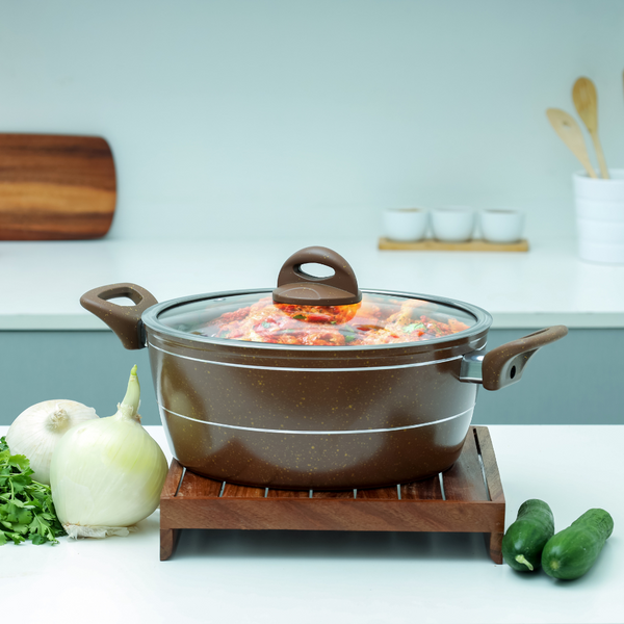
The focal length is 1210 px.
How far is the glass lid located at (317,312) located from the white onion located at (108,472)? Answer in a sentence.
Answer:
The white onion located at (108,472) lies at a distance from the glass lid located at (317,312) of about 19.9 cm.
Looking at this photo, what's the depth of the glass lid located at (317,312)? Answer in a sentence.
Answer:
The camera sees the glass lid located at (317,312) at a depth of 93.3 cm.
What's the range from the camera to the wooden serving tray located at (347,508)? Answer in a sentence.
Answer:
The camera sees the wooden serving tray located at (347,508) at a depth of 87.8 cm.
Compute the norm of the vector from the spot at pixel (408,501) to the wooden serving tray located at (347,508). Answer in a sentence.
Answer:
Going straight from the spot at pixel (408,501) to the wooden serving tray located at (347,508) covers 4.4 cm.
